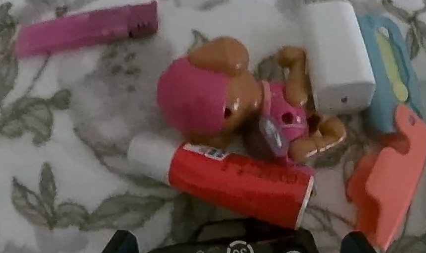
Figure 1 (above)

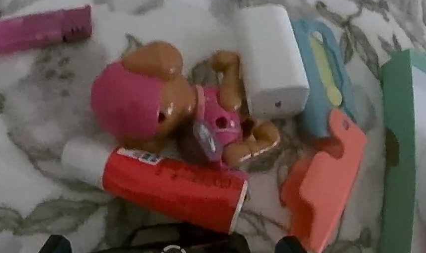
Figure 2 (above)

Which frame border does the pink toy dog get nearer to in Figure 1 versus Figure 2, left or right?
right
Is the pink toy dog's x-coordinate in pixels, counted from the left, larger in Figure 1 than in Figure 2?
yes
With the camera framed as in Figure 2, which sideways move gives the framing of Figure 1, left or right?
left
